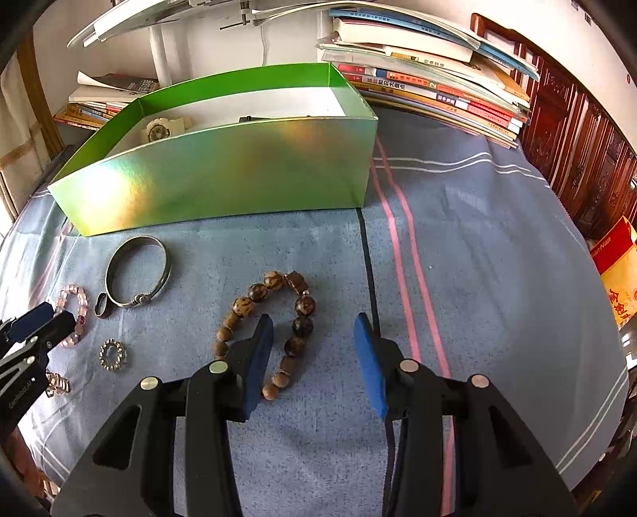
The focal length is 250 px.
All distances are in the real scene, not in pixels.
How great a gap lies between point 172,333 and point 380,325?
122 mm

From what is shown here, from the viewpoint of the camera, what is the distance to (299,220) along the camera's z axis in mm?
174

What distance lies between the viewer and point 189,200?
0.156 metres

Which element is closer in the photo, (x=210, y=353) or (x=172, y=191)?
(x=210, y=353)

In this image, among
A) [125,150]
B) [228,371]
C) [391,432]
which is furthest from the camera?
[125,150]

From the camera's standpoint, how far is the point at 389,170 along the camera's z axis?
20.7 cm

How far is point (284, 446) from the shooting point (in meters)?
0.091

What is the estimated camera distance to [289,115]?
0.945 feet

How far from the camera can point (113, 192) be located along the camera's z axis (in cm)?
13.4

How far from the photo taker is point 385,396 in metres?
0.062

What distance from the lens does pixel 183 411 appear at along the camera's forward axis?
2.40 inches

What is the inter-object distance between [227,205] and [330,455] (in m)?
0.168

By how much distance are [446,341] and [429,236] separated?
76 mm

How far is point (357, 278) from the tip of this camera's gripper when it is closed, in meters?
0.038

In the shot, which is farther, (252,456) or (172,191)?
(172,191)

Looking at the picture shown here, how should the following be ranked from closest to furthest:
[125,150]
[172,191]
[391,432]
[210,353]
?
[391,432] → [210,353] → [172,191] → [125,150]

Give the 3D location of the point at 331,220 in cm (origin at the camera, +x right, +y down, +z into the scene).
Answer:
(1.1, -2.7, 17.3)

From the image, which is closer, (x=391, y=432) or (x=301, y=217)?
(x=391, y=432)

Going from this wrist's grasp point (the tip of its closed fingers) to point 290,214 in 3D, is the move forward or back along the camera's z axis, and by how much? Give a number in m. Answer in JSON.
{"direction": "forward", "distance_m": 0.047}

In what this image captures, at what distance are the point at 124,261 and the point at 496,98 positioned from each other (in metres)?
0.465

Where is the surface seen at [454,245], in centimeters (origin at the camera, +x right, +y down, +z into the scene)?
(10.2, -0.9, 16.0)

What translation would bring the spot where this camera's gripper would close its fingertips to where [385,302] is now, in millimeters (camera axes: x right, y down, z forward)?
(40, -11, 8)

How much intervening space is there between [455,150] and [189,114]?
34.8 centimetres

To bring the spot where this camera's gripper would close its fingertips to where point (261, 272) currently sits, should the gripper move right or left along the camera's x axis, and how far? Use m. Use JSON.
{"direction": "left", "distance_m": 0.034}

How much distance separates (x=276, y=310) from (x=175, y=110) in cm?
31.5

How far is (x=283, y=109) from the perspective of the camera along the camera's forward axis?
0.281 m

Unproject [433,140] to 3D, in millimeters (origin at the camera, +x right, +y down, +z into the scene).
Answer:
(140, -139, 241)
